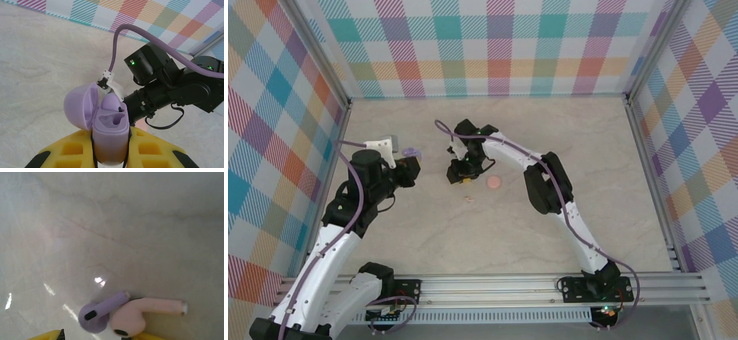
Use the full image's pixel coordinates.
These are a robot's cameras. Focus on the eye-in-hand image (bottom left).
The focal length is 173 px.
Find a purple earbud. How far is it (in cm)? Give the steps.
Position in the image: (99, 313)
Edges: (84, 329), (114, 294)
Apparent size = √((114 − 84)² + (329 − 294)²) = 46 px
Actual size ≈ 2.5 cm
Depth = focal length × actual size ÷ apparent size = 173 × 2.5 ÷ 46 = 9.4 cm
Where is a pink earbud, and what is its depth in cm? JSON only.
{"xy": [140, 315], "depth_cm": 7.9}
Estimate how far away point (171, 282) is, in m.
0.07
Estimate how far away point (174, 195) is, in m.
0.06
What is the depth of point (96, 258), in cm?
8.9
